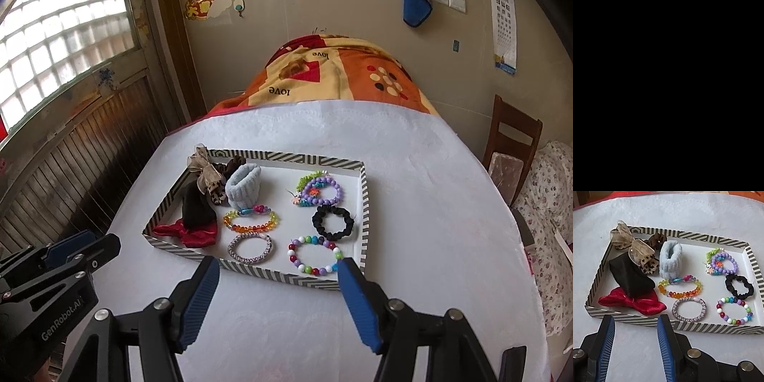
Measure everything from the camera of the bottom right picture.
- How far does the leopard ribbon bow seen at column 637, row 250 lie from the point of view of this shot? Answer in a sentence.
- Along the camera's viewing axis, the leopard ribbon bow seen at column 637, row 250 is 33.2 centimetres out.
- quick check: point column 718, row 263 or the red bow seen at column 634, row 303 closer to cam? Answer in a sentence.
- Checking point column 718, row 263 against the red bow seen at column 634, row 303, the one with less depth is the red bow seen at column 634, row 303.
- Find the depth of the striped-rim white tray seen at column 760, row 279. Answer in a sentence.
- From the look of it, the striped-rim white tray seen at column 760, row 279 is 34.9 centimetres from the camera.
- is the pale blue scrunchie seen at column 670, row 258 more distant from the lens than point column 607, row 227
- no
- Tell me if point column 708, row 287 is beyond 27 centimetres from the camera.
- yes
